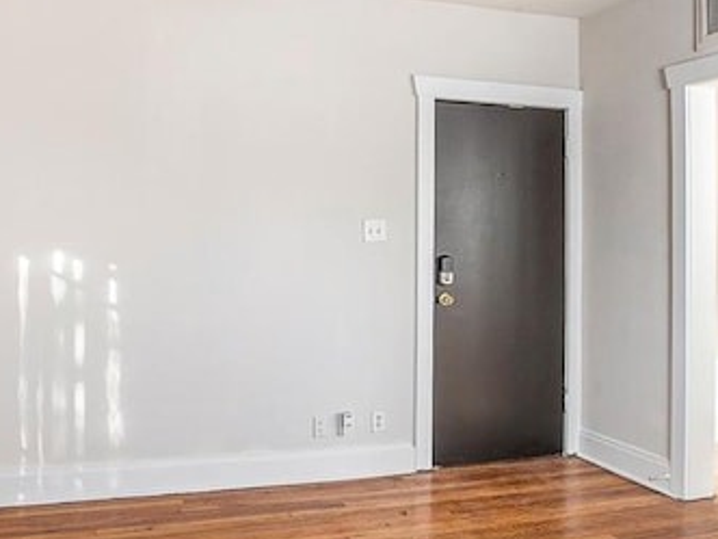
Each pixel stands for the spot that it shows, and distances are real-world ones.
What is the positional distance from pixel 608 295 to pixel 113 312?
2.80 meters

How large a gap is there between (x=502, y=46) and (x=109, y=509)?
11.0ft

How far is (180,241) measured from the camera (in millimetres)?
3951

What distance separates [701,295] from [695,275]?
0.11 m

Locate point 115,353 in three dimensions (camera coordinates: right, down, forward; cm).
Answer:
(-123, 42, 385)

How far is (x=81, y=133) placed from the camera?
3.75m

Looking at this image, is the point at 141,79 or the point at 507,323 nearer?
the point at 141,79

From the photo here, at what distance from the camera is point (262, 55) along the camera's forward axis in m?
4.07

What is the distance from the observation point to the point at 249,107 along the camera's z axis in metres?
4.05

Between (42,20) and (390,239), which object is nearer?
(42,20)

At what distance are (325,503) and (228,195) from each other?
1.63m

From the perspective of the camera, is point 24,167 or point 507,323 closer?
point 24,167

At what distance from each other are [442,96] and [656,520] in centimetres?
245

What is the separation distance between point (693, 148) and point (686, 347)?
101 centimetres

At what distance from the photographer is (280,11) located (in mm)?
4085

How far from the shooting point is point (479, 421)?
4606mm

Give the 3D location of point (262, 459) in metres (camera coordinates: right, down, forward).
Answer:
(-0.52, 1.00, 4.13)

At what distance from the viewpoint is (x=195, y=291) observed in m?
3.98

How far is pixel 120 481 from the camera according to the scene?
12.7 feet

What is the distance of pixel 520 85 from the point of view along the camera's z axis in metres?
4.64

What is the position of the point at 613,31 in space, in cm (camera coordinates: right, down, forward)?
(148, -140, 454)
